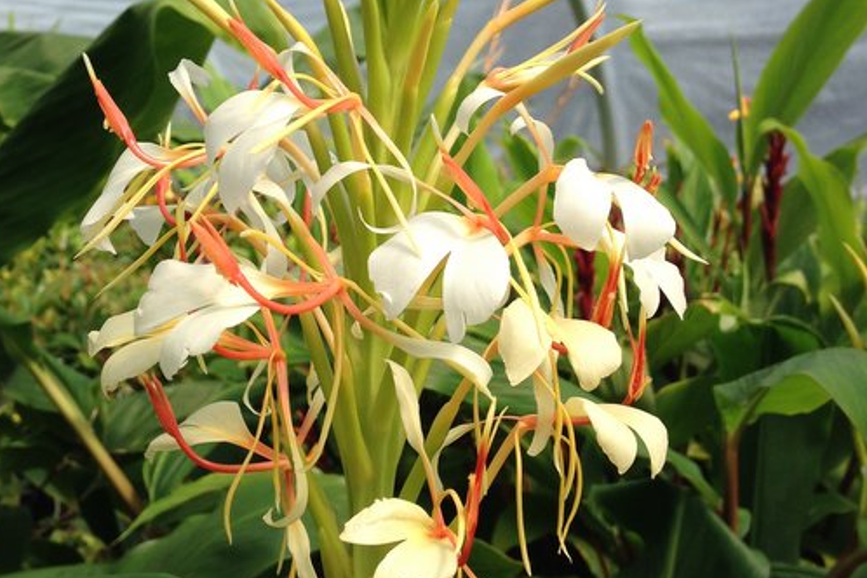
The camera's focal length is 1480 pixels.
Figure out whether the green stem at [84, 434] or point [394, 67] is nearer the camera.
Point [394, 67]

What's the distance to the green leaf at [60, 148] from the camera position in cm?
83.8 cm

What is the depth value of point [26, 202] in cm?
85.1 cm

Please identify which of point [787, 477] and point [188, 277] is nearest the camera.
Point [188, 277]

What's the as-the-crow-flies distance from the green stem at [84, 434] to the green leaf at [60, 148] in cm?
30.2 cm

Work out how far point [787, 477] is from point [26, 202]. [cm]
49.1 cm

